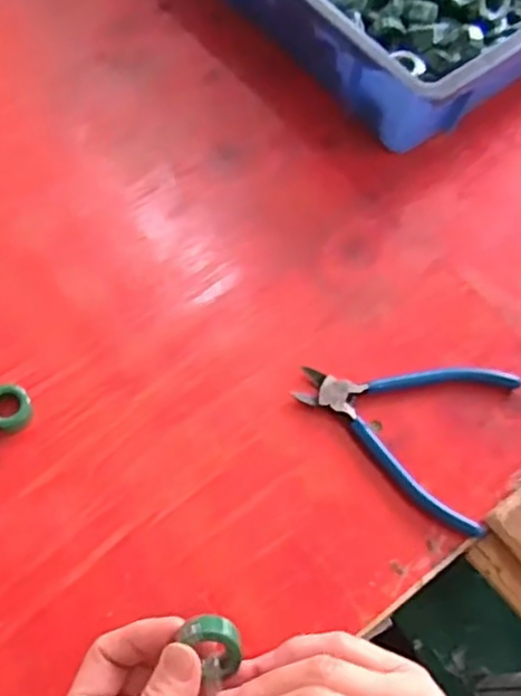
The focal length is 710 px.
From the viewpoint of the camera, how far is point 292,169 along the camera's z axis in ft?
1.88

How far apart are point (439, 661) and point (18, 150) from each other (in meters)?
0.99

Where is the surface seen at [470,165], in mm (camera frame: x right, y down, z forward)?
(163, -142, 614)

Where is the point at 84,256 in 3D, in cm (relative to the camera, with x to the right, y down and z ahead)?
(-13.4, -6.7, 53.0)

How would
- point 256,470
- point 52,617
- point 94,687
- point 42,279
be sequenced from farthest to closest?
point 42,279 → point 256,470 → point 52,617 → point 94,687

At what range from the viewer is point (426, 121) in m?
0.56

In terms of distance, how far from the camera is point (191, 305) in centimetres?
51.4

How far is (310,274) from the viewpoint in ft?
1.76

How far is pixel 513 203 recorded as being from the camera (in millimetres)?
597

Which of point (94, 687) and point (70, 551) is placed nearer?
point (94, 687)

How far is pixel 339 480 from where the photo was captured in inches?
18.57

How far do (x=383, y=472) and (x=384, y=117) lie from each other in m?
0.28

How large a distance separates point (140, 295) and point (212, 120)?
16.5cm

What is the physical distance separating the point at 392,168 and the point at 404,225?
0.05 m

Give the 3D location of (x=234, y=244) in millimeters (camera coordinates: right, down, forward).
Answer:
(-22, -75, 541)

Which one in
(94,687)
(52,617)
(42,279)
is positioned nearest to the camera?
(94,687)

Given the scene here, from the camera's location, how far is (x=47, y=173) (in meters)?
0.56

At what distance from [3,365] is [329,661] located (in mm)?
305

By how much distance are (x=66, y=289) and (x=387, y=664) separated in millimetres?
339

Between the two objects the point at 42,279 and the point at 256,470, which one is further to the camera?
the point at 42,279

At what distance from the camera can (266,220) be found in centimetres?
55.0

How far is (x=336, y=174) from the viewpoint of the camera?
58.1 cm
